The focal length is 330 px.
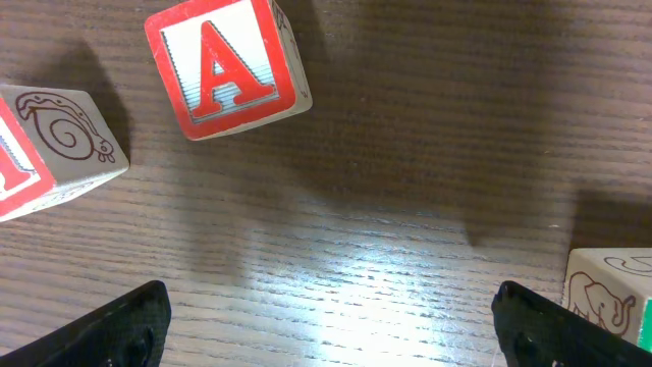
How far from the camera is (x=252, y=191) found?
0.378ft

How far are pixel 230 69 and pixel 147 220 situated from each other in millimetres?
73

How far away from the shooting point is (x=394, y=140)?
0.108m

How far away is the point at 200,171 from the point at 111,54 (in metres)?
0.048

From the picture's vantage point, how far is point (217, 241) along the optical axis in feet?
0.394

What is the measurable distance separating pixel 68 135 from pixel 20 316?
0.303 ft

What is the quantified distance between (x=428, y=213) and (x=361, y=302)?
0.041 meters

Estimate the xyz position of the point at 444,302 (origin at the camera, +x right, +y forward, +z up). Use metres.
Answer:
(0.042, 0.118, -0.042)

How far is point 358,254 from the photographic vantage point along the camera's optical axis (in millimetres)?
117

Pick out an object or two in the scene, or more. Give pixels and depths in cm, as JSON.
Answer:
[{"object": "cube", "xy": [227, 66], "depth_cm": 7.7}]

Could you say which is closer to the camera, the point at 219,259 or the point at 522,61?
the point at 522,61

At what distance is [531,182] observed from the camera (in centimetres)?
10.7

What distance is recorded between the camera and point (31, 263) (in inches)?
5.06

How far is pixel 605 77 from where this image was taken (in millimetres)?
99

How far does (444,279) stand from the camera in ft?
0.381

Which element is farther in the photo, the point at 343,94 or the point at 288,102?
the point at 343,94

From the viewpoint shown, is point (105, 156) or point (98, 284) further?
point (98, 284)

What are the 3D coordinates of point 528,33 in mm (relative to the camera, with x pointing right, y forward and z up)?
(60, 98, 45)
